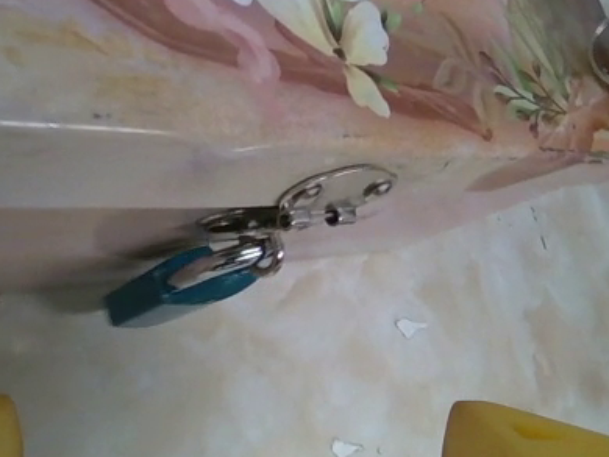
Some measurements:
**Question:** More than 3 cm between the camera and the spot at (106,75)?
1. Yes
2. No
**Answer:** 1

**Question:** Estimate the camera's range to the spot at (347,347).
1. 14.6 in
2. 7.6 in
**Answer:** 2

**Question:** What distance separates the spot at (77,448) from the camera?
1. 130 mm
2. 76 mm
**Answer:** 1

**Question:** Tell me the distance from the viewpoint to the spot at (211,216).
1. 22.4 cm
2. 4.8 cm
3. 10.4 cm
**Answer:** 3

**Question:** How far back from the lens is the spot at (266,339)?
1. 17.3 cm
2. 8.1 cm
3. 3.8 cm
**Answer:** 1

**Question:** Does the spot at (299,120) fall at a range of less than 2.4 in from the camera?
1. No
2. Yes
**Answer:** 1

